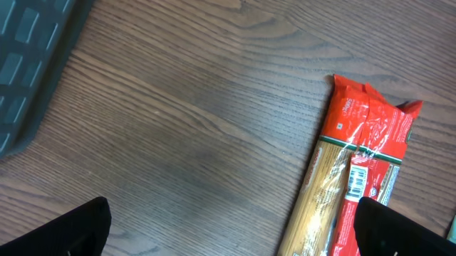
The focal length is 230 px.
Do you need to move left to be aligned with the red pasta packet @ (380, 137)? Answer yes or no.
no
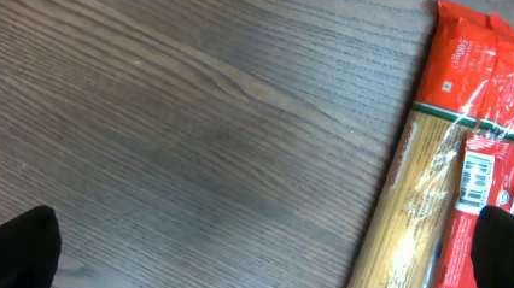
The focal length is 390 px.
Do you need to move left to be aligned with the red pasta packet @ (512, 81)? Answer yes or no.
no
